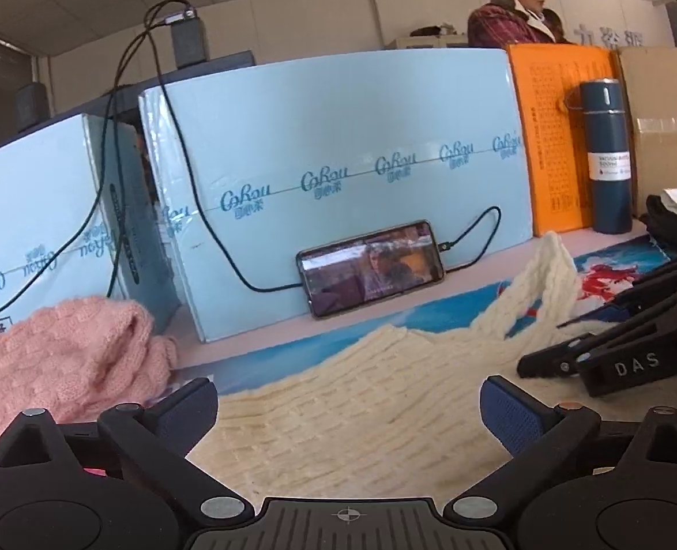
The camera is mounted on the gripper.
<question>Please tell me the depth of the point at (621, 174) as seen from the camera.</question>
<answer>Approximately 50.5 cm.</answer>
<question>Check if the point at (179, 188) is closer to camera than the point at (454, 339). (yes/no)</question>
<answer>no</answer>
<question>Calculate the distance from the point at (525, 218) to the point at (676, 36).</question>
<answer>approx 618.4 cm</answer>
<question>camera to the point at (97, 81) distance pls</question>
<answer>It's about 342.0 cm away.</answer>
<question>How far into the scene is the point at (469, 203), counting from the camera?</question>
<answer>I'd estimate 53.0 cm.</answer>
